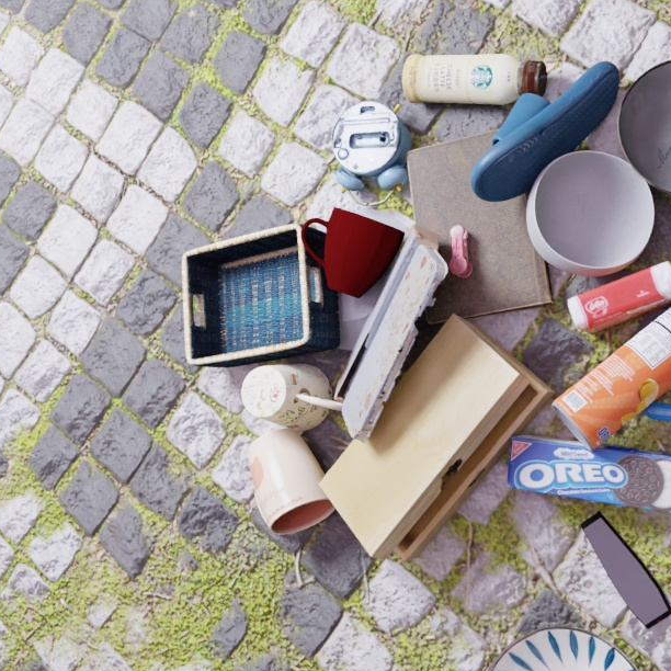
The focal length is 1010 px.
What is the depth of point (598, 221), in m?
1.039
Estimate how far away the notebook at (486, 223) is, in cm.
113.5
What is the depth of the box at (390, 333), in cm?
109.2
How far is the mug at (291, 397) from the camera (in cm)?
116.7
